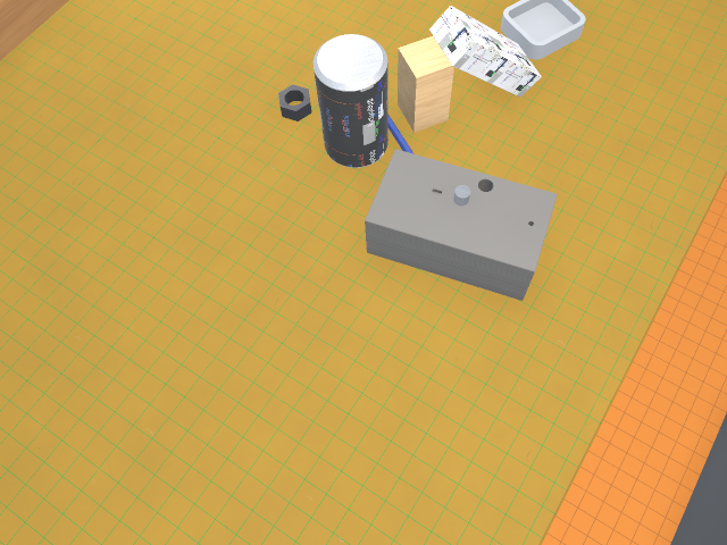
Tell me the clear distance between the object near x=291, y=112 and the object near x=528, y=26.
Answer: 23.4 cm
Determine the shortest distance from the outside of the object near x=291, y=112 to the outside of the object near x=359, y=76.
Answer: 3.1 cm
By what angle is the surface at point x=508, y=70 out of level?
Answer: 90 degrees
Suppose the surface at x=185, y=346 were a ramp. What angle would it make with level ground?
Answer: 0 degrees
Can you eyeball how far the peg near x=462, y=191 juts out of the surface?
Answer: 1.3 cm
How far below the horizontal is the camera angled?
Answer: 63 degrees
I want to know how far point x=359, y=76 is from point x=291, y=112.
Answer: 14.4 cm
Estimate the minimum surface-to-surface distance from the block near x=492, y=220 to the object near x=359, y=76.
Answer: 3.2 cm
